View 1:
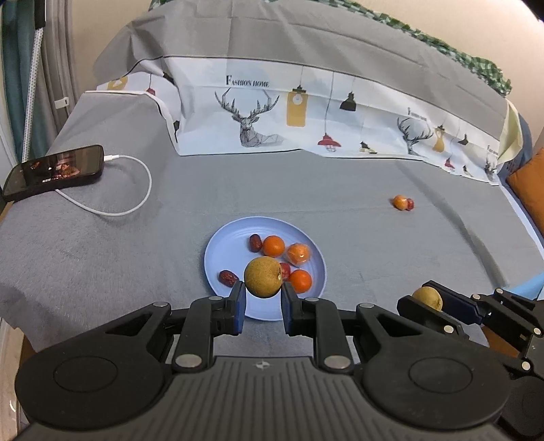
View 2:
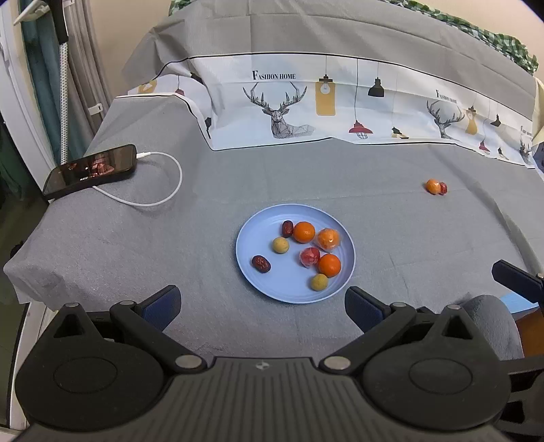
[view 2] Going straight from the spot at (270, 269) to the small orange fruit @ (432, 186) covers 18 inches.
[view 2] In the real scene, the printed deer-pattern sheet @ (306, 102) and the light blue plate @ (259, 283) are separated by 22 inches, point to point.
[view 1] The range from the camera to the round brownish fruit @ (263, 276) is 6 inches.
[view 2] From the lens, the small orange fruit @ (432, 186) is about 20 inches away.
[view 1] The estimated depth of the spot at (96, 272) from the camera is 9 inches.
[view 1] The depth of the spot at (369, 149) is 29 inches.
